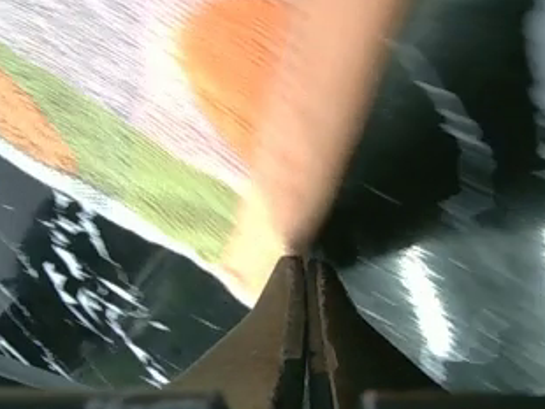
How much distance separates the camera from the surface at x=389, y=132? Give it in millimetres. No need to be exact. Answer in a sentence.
I'd estimate 115 millimeters.
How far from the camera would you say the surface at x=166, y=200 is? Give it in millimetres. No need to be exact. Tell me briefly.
166 millimeters or so.
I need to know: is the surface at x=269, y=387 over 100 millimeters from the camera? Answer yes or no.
No.
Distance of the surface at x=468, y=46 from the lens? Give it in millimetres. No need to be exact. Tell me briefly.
96 millimeters or so.
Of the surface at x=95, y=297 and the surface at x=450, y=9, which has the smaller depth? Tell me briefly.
Should be the surface at x=450, y=9.
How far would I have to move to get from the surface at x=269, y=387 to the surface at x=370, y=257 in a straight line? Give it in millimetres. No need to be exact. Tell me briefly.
Roughly 64 millimeters in a straight line.
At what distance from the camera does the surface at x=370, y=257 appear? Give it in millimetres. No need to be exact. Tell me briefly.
141 millimeters from the camera.
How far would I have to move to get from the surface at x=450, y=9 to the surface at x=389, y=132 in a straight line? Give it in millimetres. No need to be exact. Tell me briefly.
Roughly 27 millimeters.
